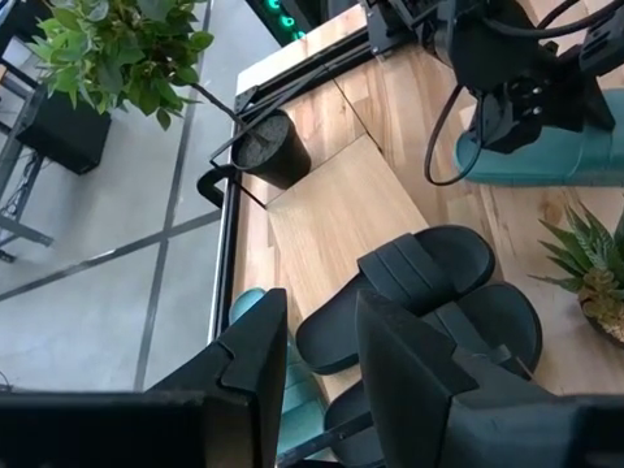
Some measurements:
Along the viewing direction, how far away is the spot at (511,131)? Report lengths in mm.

376 millimeters

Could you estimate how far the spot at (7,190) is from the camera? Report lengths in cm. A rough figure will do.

340 centimeters

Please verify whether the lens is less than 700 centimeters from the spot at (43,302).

Yep

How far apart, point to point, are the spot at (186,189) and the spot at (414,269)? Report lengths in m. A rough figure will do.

2.42 meters

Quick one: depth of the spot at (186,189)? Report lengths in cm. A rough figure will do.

265 centimeters

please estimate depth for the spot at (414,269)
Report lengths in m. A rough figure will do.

0.43 meters

